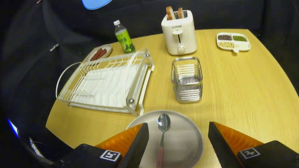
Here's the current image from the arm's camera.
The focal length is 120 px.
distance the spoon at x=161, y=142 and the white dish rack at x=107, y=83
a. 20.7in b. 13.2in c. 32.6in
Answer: b. 13.2in
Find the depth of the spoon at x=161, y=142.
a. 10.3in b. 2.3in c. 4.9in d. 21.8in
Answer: a. 10.3in
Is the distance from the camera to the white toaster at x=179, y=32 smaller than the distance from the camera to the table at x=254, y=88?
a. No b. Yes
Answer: a. No
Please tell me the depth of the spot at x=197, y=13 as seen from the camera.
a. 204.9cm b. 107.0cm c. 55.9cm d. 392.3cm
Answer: c. 55.9cm
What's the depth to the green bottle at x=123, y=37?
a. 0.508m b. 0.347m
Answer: a. 0.508m
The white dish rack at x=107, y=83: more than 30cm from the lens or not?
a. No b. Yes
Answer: b. Yes
